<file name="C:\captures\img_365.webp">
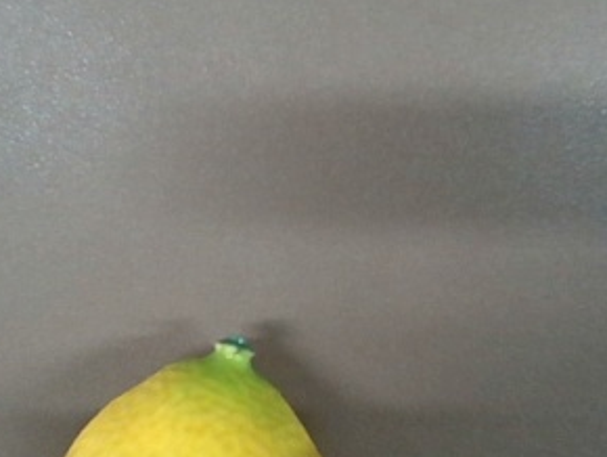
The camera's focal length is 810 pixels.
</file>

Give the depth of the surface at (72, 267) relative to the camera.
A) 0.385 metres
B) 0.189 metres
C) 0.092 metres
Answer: B
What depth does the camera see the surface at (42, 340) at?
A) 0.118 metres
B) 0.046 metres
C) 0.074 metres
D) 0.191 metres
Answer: D
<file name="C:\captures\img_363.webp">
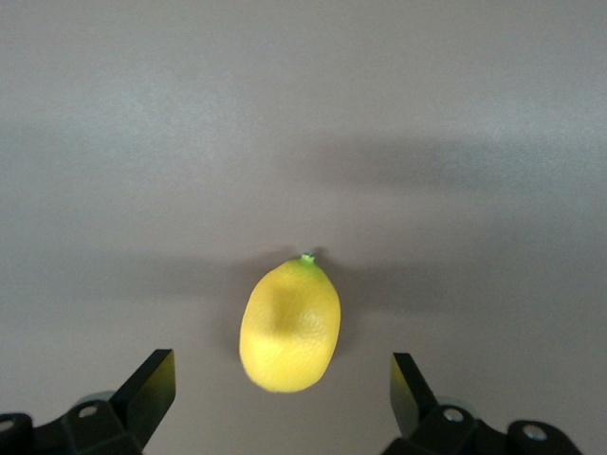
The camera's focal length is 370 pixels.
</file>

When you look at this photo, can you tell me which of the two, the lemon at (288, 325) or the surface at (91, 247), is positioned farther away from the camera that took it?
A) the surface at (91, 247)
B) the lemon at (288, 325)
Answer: A
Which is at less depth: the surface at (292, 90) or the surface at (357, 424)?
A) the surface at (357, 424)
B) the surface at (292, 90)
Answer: B
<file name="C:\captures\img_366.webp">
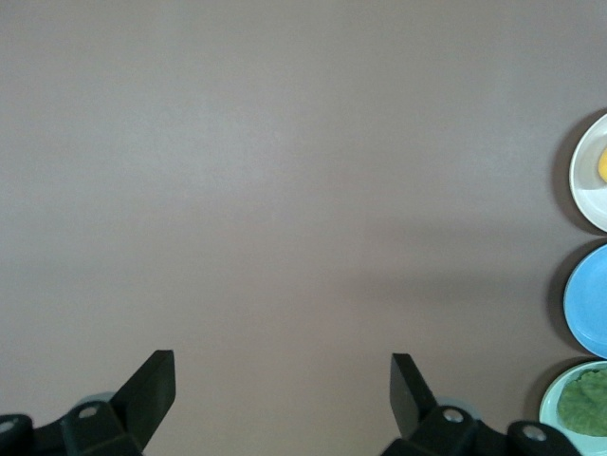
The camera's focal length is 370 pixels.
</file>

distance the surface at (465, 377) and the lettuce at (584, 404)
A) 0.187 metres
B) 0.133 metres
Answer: A
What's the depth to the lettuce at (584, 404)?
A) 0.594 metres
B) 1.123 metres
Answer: A
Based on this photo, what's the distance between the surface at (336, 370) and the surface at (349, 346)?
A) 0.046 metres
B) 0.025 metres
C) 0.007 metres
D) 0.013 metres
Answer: A
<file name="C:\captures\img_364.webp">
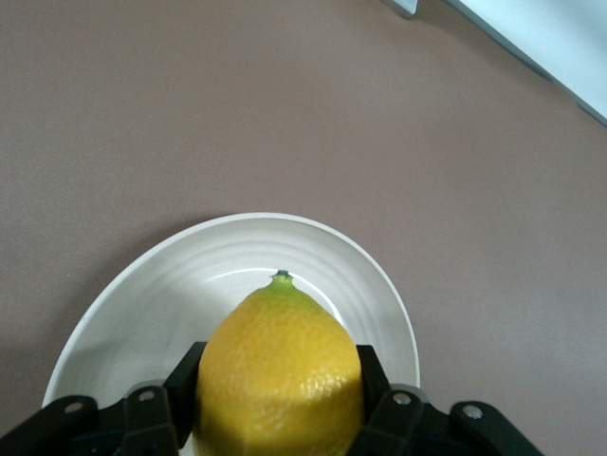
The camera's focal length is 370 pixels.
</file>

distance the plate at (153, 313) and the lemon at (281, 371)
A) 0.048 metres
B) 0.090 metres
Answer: B
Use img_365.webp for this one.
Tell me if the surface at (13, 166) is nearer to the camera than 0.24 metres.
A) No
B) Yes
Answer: B
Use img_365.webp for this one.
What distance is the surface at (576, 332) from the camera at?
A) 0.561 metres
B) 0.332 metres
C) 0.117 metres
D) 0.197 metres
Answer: D
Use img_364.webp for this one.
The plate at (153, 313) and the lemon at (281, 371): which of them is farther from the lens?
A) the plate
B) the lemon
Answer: A
